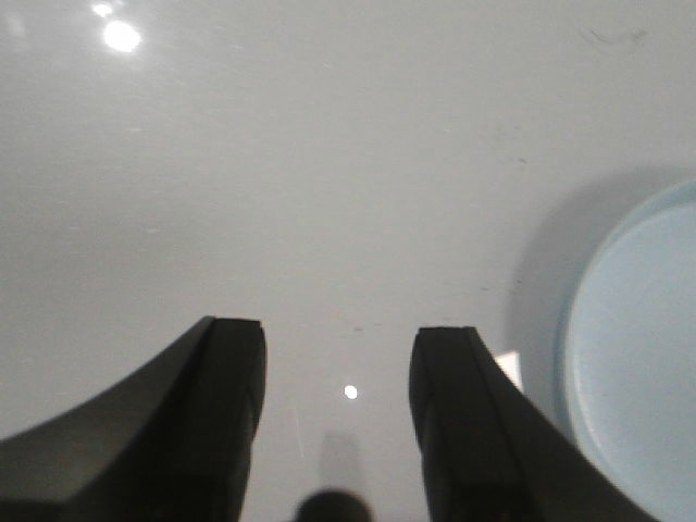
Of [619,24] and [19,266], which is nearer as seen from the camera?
[19,266]

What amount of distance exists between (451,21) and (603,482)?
239mm

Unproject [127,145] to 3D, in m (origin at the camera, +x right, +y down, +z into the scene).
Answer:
(-0.100, -0.041, 0.242)

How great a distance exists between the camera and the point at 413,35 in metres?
0.262

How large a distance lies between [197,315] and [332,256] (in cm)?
6.7

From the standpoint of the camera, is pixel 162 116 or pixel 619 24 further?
pixel 619 24

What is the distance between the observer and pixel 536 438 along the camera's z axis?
0.080 meters

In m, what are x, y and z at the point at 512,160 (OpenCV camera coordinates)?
(0.081, -0.038, 0.265)

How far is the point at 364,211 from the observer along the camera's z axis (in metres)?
0.254

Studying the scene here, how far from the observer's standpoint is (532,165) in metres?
0.266

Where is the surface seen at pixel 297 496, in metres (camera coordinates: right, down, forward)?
(-0.023, 0.117, 0.243)

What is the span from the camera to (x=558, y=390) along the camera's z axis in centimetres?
26.0

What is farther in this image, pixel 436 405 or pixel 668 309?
pixel 668 309

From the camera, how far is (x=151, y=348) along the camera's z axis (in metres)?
0.239

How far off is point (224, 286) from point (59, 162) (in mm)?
90

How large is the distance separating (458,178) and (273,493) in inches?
6.67

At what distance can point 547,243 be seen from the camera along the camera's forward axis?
26.4cm

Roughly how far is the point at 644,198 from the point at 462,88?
10.7cm

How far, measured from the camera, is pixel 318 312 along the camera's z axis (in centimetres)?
24.9

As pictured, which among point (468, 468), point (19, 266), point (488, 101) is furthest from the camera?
point (488, 101)

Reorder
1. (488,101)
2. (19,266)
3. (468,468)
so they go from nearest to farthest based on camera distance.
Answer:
(468,468), (19,266), (488,101)

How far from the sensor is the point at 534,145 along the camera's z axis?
267 millimetres

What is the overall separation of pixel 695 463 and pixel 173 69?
1.028 feet
